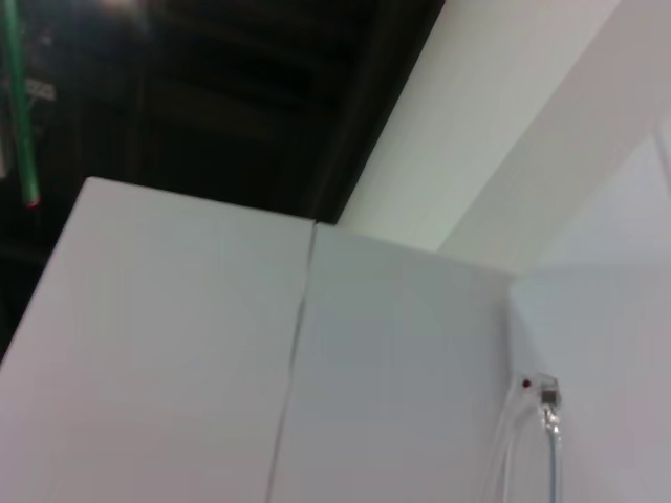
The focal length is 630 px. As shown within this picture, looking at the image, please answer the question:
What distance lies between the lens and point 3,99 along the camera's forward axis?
4.75 metres

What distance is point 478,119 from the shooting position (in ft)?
6.35

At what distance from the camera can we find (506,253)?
1.46 m

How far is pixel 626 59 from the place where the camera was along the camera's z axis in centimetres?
120.6

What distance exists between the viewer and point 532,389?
3.039 feet

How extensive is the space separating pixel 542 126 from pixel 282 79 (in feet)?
10.56

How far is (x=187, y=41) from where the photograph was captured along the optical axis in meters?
4.30

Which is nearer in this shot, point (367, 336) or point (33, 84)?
point (367, 336)

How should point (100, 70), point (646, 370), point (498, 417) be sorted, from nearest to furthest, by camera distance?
point (646, 370), point (498, 417), point (100, 70)

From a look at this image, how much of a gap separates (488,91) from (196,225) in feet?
3.97

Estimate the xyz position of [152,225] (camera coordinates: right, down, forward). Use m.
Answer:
(-0.302, -0.044, 1.012)

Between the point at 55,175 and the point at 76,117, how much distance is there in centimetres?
74.5

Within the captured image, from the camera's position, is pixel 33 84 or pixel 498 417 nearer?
pixel 498 417

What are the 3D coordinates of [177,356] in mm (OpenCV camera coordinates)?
(-237, 149, 917)

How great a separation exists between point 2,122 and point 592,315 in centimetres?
512.4

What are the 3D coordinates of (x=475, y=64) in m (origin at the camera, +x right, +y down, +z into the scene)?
(0.440, -0.626, 2.114)

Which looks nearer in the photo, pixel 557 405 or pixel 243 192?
pixel 557 405

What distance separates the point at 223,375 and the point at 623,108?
2.774ft

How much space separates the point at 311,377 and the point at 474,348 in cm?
27.9

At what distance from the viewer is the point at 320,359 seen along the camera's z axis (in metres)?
0.96

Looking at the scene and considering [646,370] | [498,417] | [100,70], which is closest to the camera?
[646,370]

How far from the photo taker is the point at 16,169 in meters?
5.29

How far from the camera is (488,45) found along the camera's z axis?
2034mm
